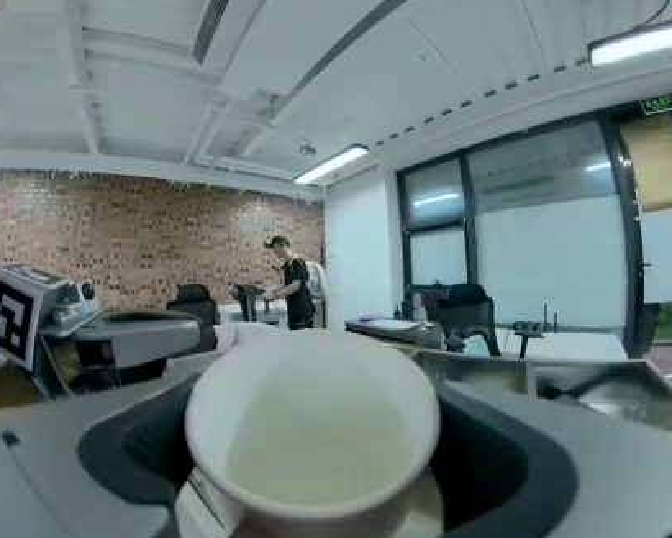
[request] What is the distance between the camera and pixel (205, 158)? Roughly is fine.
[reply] About 253 centimetres.
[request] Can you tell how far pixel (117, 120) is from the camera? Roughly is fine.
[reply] About 186 centimetres.
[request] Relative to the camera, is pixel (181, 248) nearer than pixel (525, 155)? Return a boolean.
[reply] False
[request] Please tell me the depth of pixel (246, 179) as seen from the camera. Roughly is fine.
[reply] About 323 centimetres.
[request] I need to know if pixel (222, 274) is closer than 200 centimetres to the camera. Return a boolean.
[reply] False
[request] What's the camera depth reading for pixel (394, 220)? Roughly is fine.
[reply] About 328 centimetres.
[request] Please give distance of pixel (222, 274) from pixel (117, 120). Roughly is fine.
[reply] About 229 centimetres.
